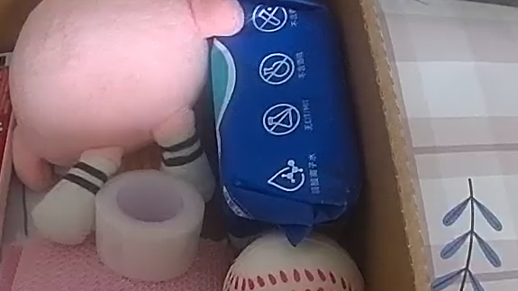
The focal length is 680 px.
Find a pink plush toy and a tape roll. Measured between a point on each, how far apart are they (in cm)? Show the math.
Pink plush toy: at (108, 68), depth: about 27.6 cm
Tape roll: at (148, 214), depth: about 28.4 cm
Difference across the image: about 6.4 cm
Depth difference = 28.4 - 27.6 = 0.8 cm
Total distance = sqrt(difference across the image^2 + depth difference^2) = sqrt(6.4^2 + 0.8^2) = 6.4 cm
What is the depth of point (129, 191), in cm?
29.0
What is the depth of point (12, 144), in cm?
32.9
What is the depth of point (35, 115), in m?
0.292
